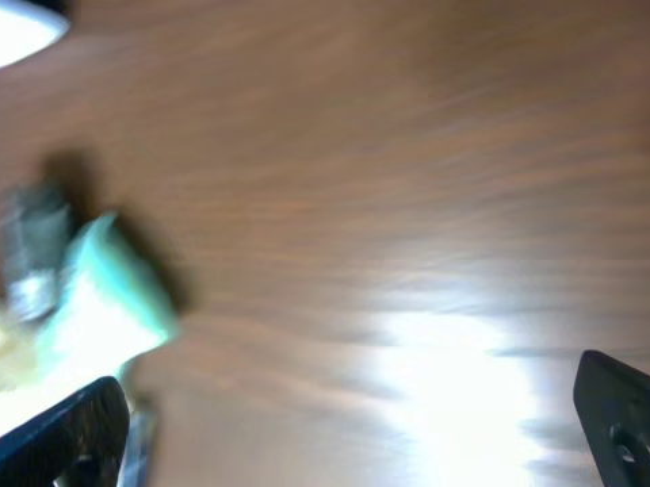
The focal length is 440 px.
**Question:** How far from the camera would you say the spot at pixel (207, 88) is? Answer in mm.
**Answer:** 204 mm

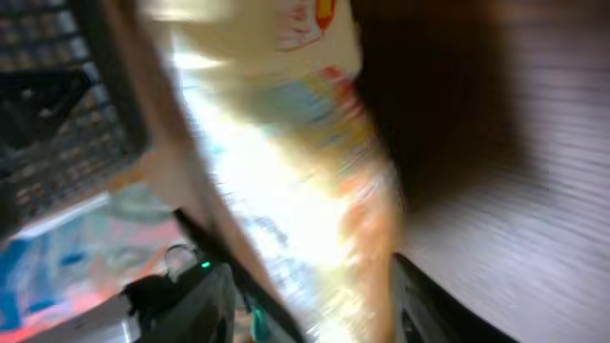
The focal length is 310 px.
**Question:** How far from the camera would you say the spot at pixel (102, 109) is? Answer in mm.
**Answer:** 518 mm

